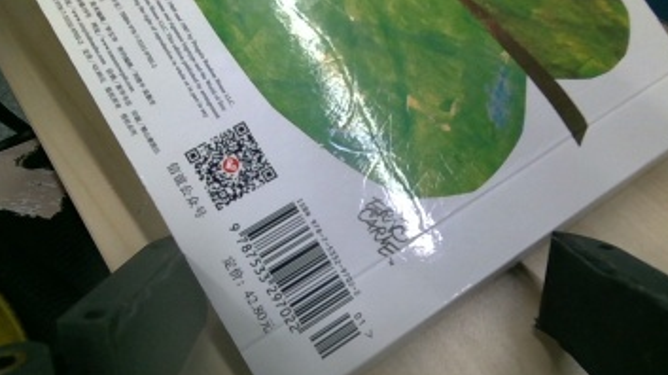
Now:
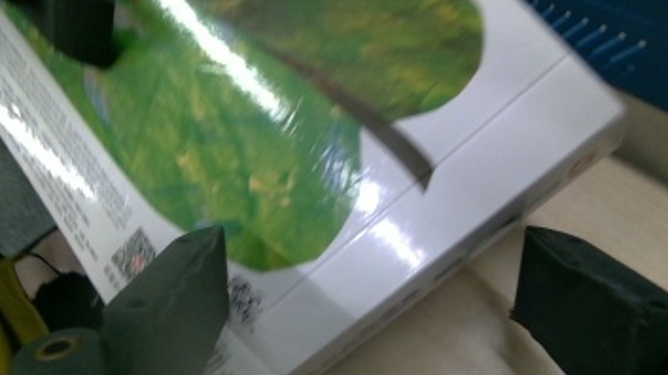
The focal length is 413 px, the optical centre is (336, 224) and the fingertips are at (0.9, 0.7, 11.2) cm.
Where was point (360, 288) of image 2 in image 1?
[513, 230]
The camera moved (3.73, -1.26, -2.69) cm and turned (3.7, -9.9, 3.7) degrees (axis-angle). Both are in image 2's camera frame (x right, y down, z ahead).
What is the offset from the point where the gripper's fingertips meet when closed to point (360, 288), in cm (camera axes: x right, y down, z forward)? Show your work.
Same point in image 1: (513, 230)
Lens distortion: small
Corrected for the turn = (513, 230) rotated by (-3.7, 9.9, -3.7) degrees = (607, 244)
Disparity in x = 607 - 360 = 247 px
Pixels from centre = 607 - 336 = 271 px
Depth = (focal length * move right - pixels from centre * move ahead) / disparity = (413 * 3.73 - 271 * (-2.69)) / 247 = (1540.49 - (-728.99)) / 247 = 2269.48 / 247 = 9.2 cm
Right of the camera = (x - centre x) * depth / focal length = (360 - 336) * 9.2 / 413 = 0.5 cm
Down from the camera = (y - centre y) * depth / focal length = (288 - 224) * 9.2 / 413 = 1.4 cm
Offset = (right, down, depth) - fingertips = (0.5, 1.4, 9.2) - (0.9, 0.7, 11.2) = (-0.4, 0.7, -2.0) cm
Between the fingers? yes
